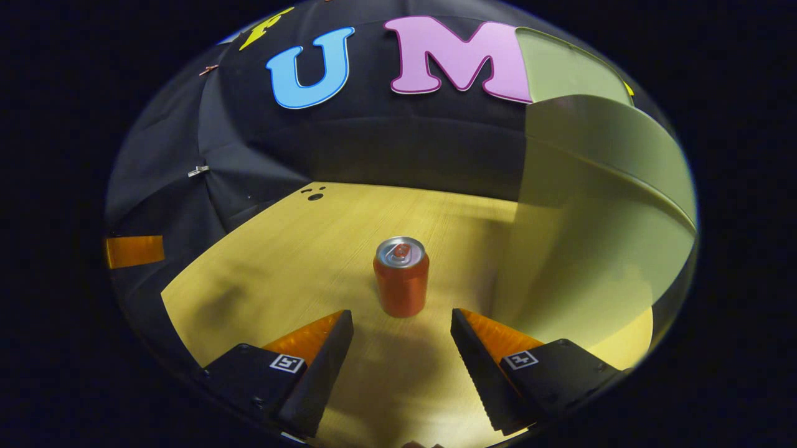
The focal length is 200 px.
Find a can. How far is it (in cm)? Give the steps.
Position in the image: (402, 259)
Edge pixels: (376, 276), (427, 276)
Size in pixels = 427 - 376 = 51 px
Actual size ≈ 5.6 cm
Depth = focal length × actual size / size in pixels = 200 × 5.6 / 51 = 22.0 cm
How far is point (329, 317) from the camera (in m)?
0.125
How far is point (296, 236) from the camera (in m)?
0.452
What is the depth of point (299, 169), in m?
0.697
